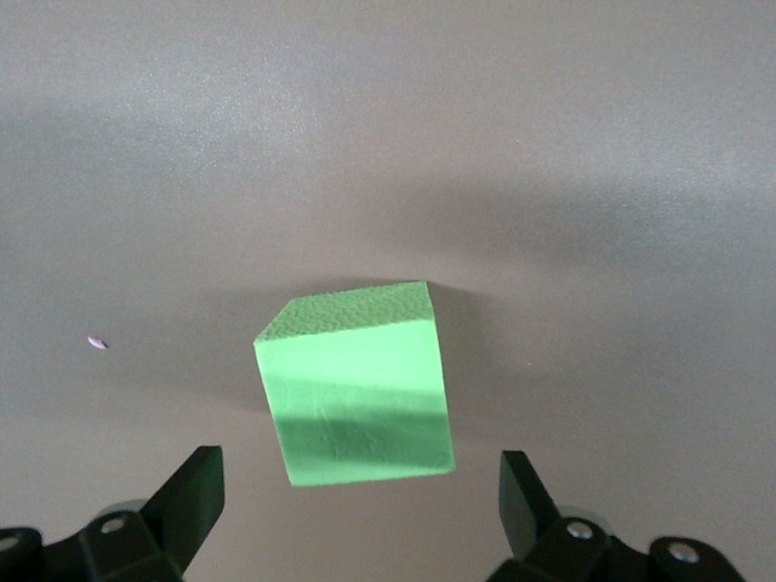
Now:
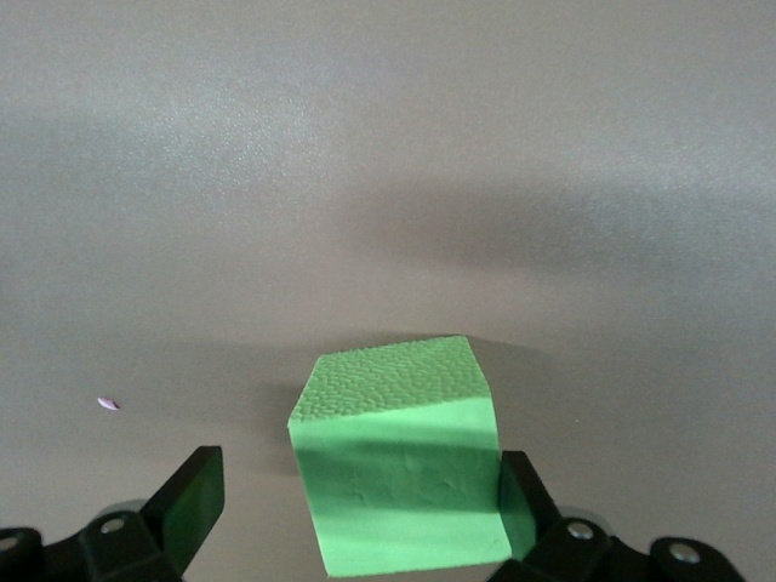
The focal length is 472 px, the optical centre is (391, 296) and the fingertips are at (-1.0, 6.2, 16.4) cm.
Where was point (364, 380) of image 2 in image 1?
[327, 312]
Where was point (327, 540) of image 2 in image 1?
[291, 454]
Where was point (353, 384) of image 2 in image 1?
[317, 316]
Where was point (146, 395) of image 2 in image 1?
[132, 336]
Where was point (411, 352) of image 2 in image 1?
[374, 293]
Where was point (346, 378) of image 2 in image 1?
[311, 312]
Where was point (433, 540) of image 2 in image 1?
[385, 454]
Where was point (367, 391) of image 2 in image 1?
[328, 319]
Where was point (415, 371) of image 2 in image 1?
[373, 305]
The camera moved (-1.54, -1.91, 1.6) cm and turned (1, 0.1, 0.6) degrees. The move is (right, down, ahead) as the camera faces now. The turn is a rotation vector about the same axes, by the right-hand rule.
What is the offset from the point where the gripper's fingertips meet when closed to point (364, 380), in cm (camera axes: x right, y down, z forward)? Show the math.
In image 1: (327, 312)
Lens distortion: small
With the camera's turn undone = (327, 312) rotated by (-1, -0.1, -0.6) degrees = (326, 321)
Disparity in y = 321 - 380 = -59 px
Pixels from centre = 321 - 296 = 25 px
Depth = (focal length × move down - pixels from centre × move ahead) / disparity = (472 × (-1.91) - 25 × 1.6) / (-59) = (-901.52 - 40) / (-59) = -941.52 / (-59) = 16.0 cm
Right of the camera = (x - centre x) × depth / focal length = (364 - 391) × 16.0 / 472 = -0.9 cm
Down from the camera = (y - centre y) × depth / focal length = (380 - 296) × 16.0 / 472 = 2.8 cm
Offset = (right, down, depth) - fingertips = (-0.9, 2.8, 16.0) - (-1.0, 6.2, 16.4) = (0.1, -3.4, -0.4) cm
Would the fingertips close on that exact spot? no
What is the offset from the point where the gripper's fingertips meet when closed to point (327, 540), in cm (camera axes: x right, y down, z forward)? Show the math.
In image 1: (291, 454)
Lens distortion: small
With the camera's turn undone = (291, 454) rotated by (-1, -0.1, -0.6) degrees = (291, 464)
Disparity in y = 464 - 540 = -76 px
Pixels from centre = 464 - 296 = 168 px
Depth = (focal length × move down - pixels from centre × move ahead) / disparity = (472 × (-1.91) - 168 × 1.6) / (-76) = (-901.52 - 268.8) / (-76) = -1170.32 / (-76) = 15.4 cm
Right of the camera = (x - centre x) × depth / focal length = (327 - 391) × 15.4 / 472 = -2.1 cm
Down from the camera = (y - centre y) × depth / focal length = (540 - 296) × 15.4 / 472 = 8.0 cm
Offset = (right, down, depth) - fingertips = (-2.1, 8.0, 15.4) - (-1.0, 6.2, 16.4) = (-1.1, 1.8, -1.0) cm
Would the fingertips close on that exact spot? maybe
